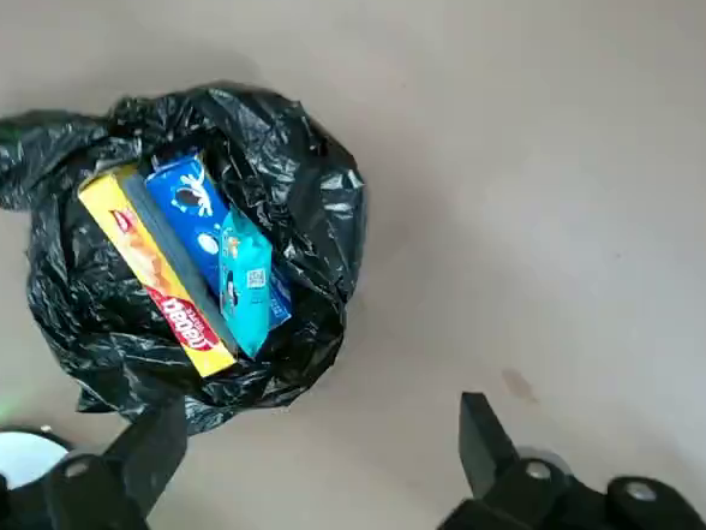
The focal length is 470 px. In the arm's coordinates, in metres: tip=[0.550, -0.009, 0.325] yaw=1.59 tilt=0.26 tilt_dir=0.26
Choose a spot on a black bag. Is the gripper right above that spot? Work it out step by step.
Black bag: at (285, 172)
Spot straight below the gripper: (326, 187)
Offset right in the picture ≈ -0.030 m
Offset up in the picture ≈ 0.029 m
Picture right, in the arm's axes = (cos(yaw), sin(yaw)) = (cos(1.59), sin(1.59)) = (-0.019, 1.000)
Picture up, in the arm's axes = (-sin(yaw), cos(yaw)) = (-1.000, -0.019)
Move = offset right * picture right + offset up * picture up = -0.030 * (-0.019, 1.000) + 0.029 * (-1.000, -0.019) = (-0.028, -0.031) m
New position = tip + move = (0.550, -0.009) + (-0.028, -0.031) = (0.522, -0.040) m
Length of the move = sqrt((-0.028)^2 + (-0.031)^2) = 0.042 m
Lined up (within 0.02 m)? 0.042 >= 0.02, so no
